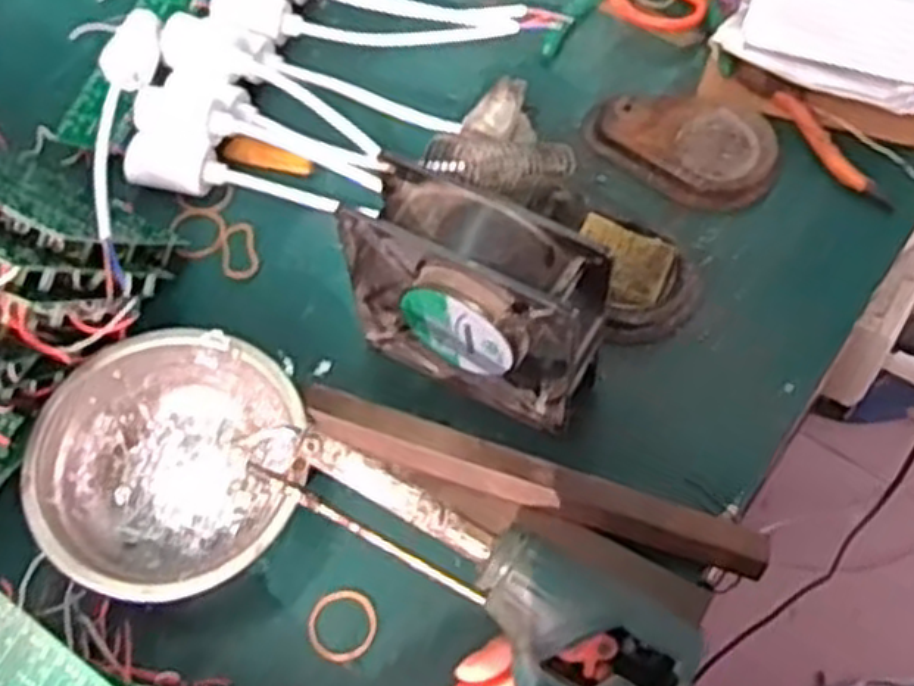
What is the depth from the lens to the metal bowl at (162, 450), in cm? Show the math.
Edges: (20, 467), (304, 467)
Physical size across the view ≈ 13.7 cm
Size in the image = 304 - 20 = 284 px
Focal length ≈ 1010 px
Distance from the camera = focal length · physical size / size in the image = 1010 · 13.7 / 284 = 48.7 cm
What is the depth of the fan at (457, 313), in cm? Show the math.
Edges: (334, 214), (601, 344)
Physical size across the view ≈ 14.3 cm
Size in the image = √((601 - 334)² + (344 - 214)²) = 297 px
Distance from the camera = focal length · physical size / size in the image = 1010 · 14.3 / 297 = 48.6 cm
